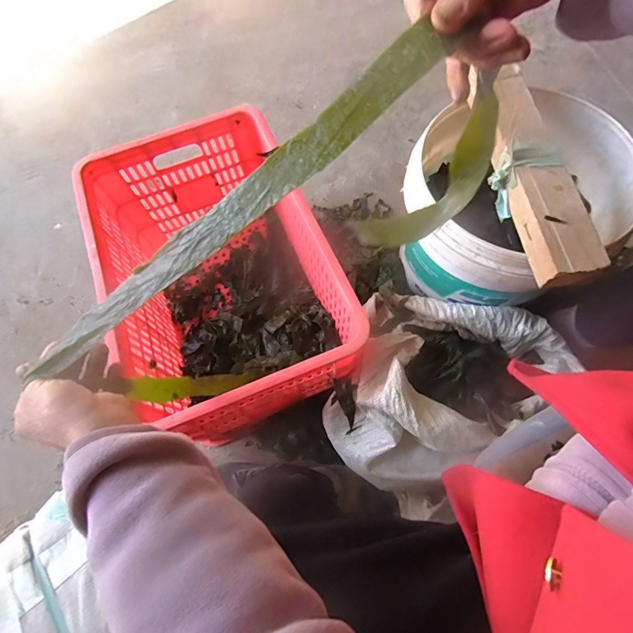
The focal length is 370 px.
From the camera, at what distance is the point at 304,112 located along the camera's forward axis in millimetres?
1112

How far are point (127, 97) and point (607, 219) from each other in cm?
132.5

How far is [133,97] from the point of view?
1.162m

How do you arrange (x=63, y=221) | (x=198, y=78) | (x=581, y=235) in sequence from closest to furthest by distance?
(x=581, y=235) → (x=63, y=221) → (x=198, y=78)

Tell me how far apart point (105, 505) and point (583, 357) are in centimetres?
72.4

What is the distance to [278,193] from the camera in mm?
240

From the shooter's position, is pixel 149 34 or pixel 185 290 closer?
pixel 185 290

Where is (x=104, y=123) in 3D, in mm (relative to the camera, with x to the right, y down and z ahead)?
(-646, -588, 1116)

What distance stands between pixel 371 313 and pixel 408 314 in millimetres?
65

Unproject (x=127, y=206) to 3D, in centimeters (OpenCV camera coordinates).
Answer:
(-39.9, -23.2, 77.2)

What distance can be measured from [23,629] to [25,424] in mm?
444

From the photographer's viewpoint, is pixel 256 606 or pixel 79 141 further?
pixel 79 141

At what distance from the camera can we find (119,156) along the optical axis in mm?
670

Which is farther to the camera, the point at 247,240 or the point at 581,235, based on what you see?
the point at 247,240

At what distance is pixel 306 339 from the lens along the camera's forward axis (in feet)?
2.333

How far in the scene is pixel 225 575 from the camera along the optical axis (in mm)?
202

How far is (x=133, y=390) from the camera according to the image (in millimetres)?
371

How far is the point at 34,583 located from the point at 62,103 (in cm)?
130.3

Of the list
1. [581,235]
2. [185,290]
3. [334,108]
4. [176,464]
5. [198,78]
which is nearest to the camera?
[334,108]

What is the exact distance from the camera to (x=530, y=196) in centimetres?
43.2

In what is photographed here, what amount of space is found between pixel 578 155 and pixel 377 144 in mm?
561

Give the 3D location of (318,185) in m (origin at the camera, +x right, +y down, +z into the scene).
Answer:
(0.006, -0.344, 0.964)

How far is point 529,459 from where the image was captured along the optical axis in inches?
16.87
